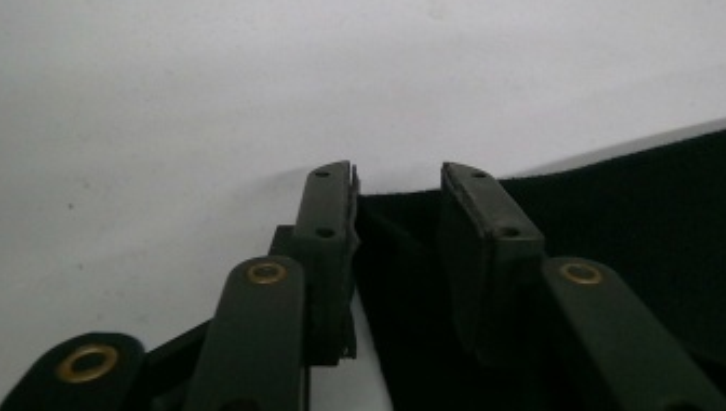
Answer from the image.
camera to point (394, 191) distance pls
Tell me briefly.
Point (394, 191) lies at roughly 10.8 cm from the camera.
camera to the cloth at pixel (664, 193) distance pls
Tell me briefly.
The cloth at pixel (664, 193) lies at roughly 12.2 cm from the camera.
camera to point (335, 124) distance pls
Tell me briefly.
Point (335, 124) lies at roughly 12.2 cm from the camera.
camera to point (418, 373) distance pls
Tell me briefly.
Point (418, 373) lies at roughly 9.3 cm from the camera.
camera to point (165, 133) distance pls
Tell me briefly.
Point (165, 133) lies at roughly 11.2 cm from the camera.
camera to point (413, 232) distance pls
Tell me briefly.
Point (413, 232) lies at roughly 10.2 cm from the camera.
